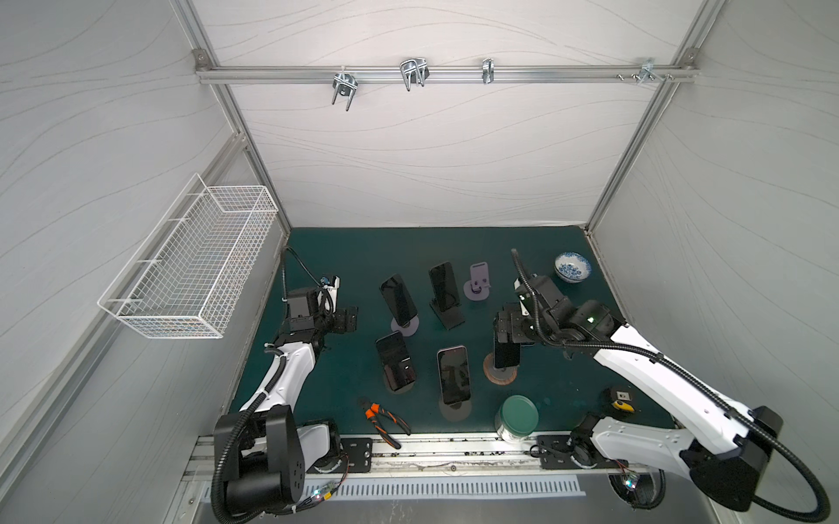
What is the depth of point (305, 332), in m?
0.64
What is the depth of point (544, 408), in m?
0.83
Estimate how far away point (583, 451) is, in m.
0.66
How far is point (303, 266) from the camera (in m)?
0.76
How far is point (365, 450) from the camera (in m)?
0.76
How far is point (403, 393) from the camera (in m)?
0.85
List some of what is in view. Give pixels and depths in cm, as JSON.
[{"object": "green lid jar", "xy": [517, 415], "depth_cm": 71.4}, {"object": "blue white porcelain bowl", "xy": [570, 267], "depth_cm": 111.0}, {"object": "orange black pliers", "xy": [373, 410], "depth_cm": 81.0}, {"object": "lilac phone stand", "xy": [477, 288], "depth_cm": 100.7}, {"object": "black square phone stand", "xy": [450, 315], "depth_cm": 99.3}, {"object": "dark stand", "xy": [402, 389], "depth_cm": 80.4}]
